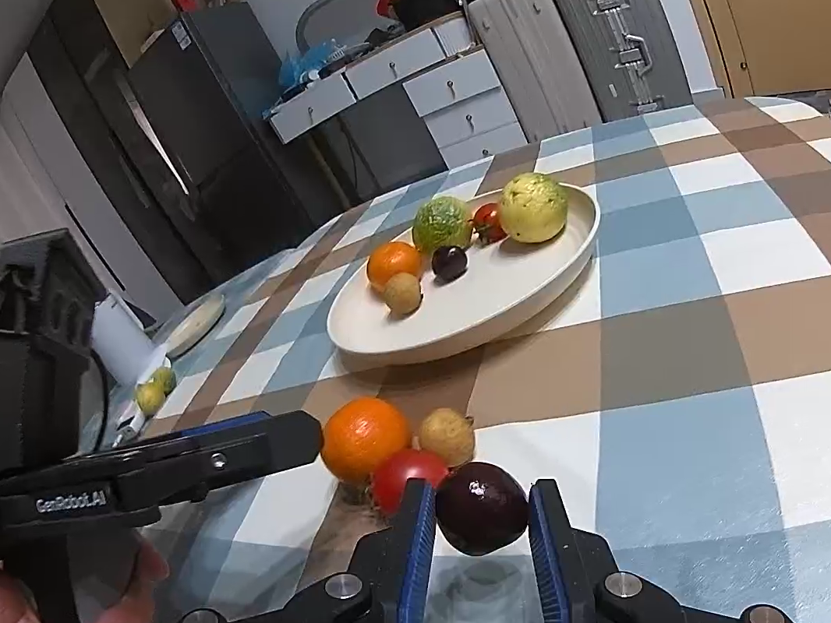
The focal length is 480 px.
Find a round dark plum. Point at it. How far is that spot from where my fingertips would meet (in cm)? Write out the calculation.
Where the fingertips would meet: pixel (483, 512), depth ≈ 12.9 cm
Round dark plum: pixel (482, 508), depth ≈ 12.3 cm
Forward = object depth − fingertip depth = 12.3 − 12.9 = -0.6 cm
Right of the fingertips ≈ 0.0 cm
Down from the fingertips ≈ -0.3 cm
Straight-line distance = √(forward² + right² + down²) = √((-0.6)² + 0.0² + (-0.3)²) = 0.7 cm
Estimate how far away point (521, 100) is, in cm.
155.7
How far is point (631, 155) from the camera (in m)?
0.404
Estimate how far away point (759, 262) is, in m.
0.222
